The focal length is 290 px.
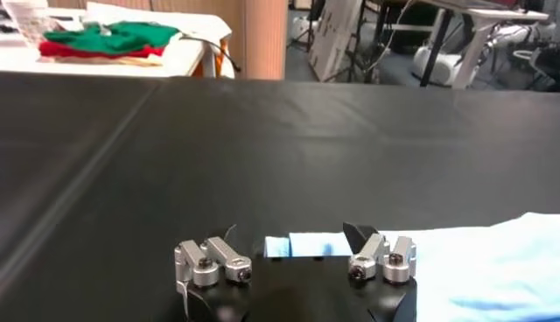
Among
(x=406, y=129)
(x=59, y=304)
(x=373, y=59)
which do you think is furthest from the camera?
(x=373, y=59)

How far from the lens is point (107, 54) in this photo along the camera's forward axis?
51.7 centimetres

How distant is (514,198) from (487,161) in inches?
2.47

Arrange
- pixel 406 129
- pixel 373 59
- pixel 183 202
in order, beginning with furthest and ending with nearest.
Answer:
pixel 373 59
pixel 406 129
pixel 183 202

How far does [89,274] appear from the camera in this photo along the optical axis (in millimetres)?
204

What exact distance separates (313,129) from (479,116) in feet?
0.852

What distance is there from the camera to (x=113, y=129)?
0.346 meters

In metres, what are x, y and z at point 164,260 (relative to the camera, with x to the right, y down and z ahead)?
(-0.088, 0.074, 0.216)

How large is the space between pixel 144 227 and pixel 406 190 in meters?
0.248

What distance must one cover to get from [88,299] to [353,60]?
2444 millimetres

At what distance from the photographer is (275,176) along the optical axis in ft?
0.978

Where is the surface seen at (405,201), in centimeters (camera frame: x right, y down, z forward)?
(12.1, 3.8, 27.9)

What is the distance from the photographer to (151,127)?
1.159 ft

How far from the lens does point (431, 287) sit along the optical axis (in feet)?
0.670

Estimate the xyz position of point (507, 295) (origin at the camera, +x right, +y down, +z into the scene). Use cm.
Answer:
(16.0, 9.4, 20.1)

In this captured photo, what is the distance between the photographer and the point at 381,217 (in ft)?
0.856

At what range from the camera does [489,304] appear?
0.643ft

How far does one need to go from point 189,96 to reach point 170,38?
278 mm

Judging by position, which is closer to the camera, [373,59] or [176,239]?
[176,239]

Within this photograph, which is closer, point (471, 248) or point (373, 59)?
point (471, 248)

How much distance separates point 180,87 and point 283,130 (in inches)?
7.49

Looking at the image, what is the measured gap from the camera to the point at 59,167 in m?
0.289
